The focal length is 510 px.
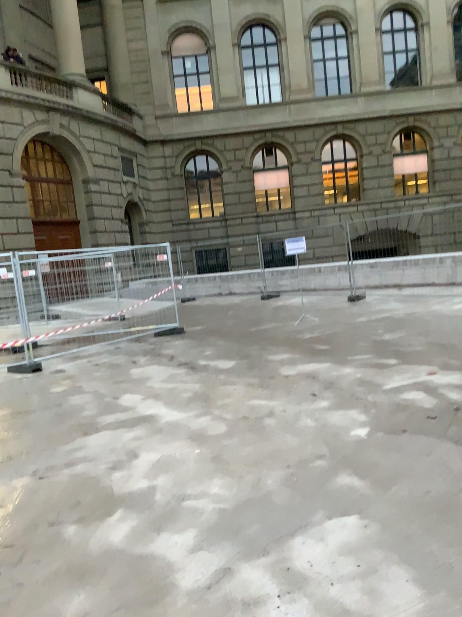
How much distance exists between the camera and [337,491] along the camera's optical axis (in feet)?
9.92

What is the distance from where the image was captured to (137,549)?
263 cm

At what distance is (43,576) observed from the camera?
8.15 ft

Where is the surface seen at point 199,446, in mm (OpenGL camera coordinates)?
(-240, -1144, -4059)

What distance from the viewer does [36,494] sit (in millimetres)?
3494

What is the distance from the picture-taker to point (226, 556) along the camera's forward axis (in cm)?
247

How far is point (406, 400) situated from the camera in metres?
4.54

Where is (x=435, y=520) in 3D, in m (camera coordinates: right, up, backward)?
(1.04, -1.11, -2.59)

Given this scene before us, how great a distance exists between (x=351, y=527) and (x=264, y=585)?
616mm

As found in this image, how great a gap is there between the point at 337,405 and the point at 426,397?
2.57 ft

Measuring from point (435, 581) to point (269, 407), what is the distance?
278 centimetres

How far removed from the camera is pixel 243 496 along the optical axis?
3098mm

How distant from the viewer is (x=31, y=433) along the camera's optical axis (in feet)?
16.1

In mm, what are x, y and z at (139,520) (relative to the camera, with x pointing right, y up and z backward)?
(-520, -1258, -2939)

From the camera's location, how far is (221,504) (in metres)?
3.04
